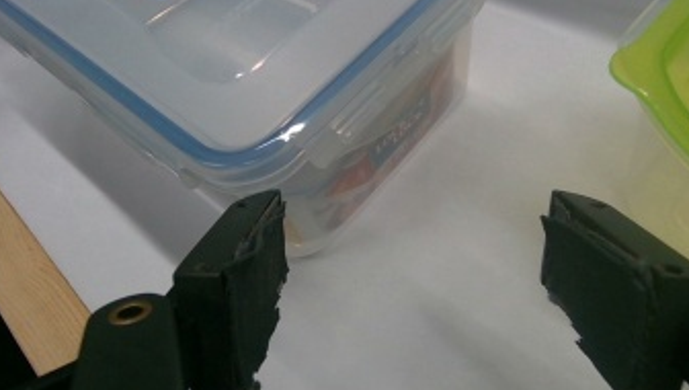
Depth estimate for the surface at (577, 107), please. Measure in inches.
7.1 inches.

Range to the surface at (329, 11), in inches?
5.5 inches.

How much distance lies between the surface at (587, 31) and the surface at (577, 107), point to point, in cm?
4.9 centimeters.

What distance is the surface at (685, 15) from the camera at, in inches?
4.5 inches.

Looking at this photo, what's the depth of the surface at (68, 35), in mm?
156 millimeters.

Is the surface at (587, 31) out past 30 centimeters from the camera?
No.

